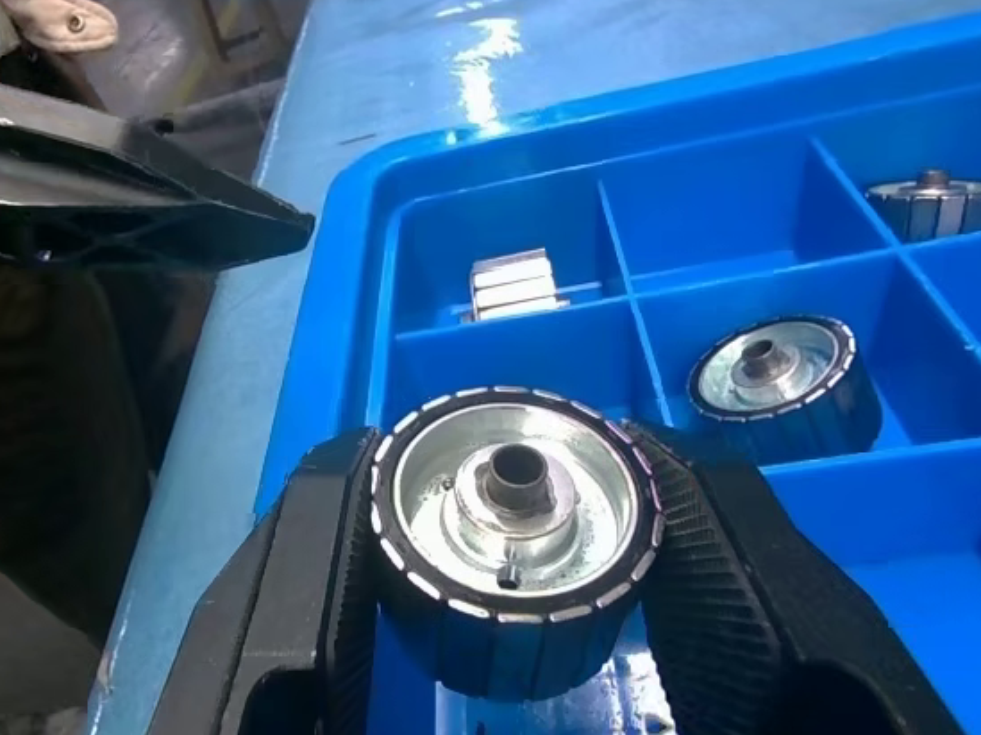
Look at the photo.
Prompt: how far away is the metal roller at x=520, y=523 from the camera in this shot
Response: That's 7.8cm.

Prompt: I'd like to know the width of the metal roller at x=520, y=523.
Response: Just about 3.1cm.

